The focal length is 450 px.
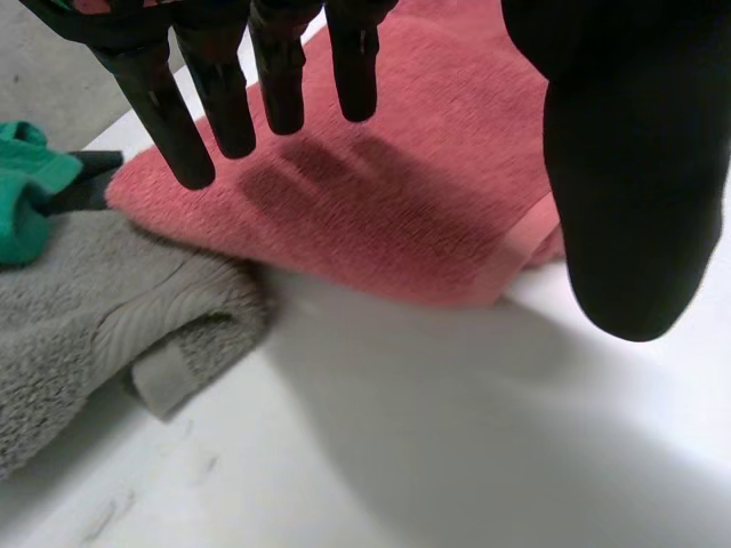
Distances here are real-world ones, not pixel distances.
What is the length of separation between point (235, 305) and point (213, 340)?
0.02m

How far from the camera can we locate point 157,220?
0.20m

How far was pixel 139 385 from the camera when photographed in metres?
0.17

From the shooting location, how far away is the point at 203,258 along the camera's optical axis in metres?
0.20

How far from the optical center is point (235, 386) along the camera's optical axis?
17.7 cm

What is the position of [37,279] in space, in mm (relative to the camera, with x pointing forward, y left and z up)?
(203, 150, -1)

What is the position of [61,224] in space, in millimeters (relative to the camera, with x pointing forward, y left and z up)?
(231, 159, 28)

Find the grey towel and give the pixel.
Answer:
(93, 331)

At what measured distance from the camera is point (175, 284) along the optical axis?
18.5 centimetres

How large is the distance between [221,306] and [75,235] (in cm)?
10.6

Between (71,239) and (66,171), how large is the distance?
10.0cm

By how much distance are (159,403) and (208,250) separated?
0.220 feet

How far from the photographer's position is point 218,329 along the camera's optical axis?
180 millimetres

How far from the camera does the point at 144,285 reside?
0.623 ft

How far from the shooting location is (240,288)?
183mm
